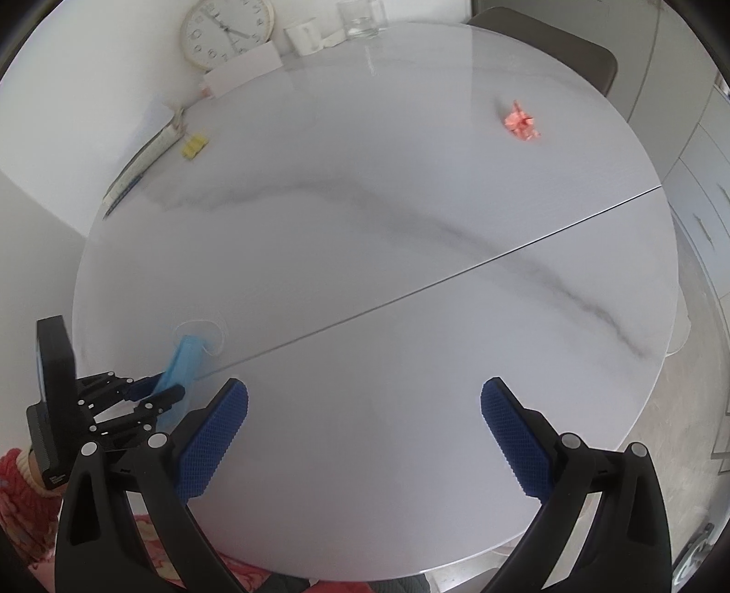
Is a yellow clip visible?
Answer: yes
So how far away from us is the crumpled pink scrap in this picture? Reply in plain English. Don't guess: give 'not visible' if it isn't shown.
Answer: Judging by eye, the crumpled pink scrap is 0.273 meters from the camera.
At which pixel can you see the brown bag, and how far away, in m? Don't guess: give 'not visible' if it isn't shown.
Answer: not visible
